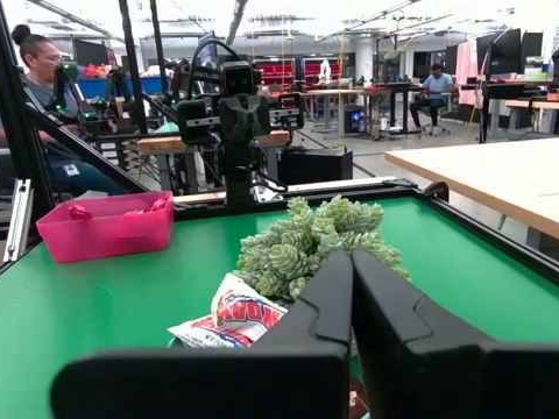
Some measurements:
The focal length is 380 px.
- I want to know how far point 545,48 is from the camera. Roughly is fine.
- About 4.1 meters.
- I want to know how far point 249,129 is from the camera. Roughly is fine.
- About 0.5 meters.
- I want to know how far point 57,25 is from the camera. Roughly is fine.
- About 4.2 meters.
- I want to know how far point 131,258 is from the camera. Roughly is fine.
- About 0.6 meters.
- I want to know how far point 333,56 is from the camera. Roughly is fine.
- About 4.7 meters.
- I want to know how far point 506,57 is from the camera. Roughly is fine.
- About 3.3 meters.
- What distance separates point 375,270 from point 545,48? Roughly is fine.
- About 5.4 meters.
